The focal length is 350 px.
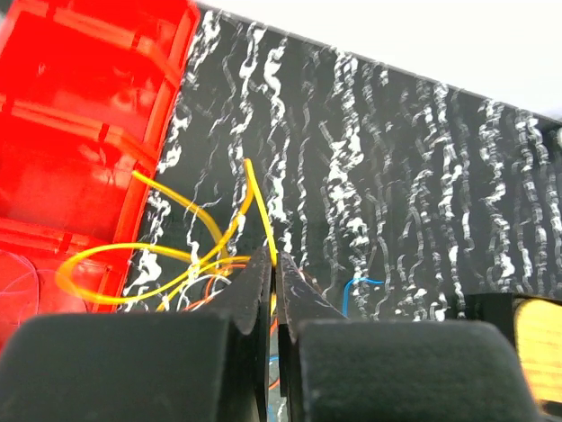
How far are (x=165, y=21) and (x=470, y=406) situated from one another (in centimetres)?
58.8

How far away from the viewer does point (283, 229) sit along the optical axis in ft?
1.624

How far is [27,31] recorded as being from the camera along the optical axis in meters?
0.387

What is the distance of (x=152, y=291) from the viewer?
1.365ft

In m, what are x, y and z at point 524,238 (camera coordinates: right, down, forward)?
(0.465, 0.053, 0.662)

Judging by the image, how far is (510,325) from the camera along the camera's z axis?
0.509 m

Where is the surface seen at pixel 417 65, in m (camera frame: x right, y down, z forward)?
(0.257, -0.274, 0.655)

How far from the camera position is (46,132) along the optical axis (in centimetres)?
36.5

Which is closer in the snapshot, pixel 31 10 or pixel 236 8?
pixel 31 10

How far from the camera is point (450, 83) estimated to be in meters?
0.699

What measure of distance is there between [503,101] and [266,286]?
0.846 m

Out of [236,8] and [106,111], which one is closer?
[106,111]

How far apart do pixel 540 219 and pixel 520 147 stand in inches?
6.18

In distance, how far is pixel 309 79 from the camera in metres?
0.580

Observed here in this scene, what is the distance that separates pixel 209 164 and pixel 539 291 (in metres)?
0.636

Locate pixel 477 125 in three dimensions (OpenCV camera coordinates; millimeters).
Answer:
(393, -171, 698)

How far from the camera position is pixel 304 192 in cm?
52.2

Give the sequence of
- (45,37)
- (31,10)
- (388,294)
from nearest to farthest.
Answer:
(31,10) → (45,37) → (388,294)

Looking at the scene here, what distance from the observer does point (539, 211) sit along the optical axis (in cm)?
69.9

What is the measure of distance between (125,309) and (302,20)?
0.502m

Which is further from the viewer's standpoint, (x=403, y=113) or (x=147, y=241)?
(x=403, y=113)

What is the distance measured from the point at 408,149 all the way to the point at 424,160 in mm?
37

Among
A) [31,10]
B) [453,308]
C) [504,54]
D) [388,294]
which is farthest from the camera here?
[504,54]
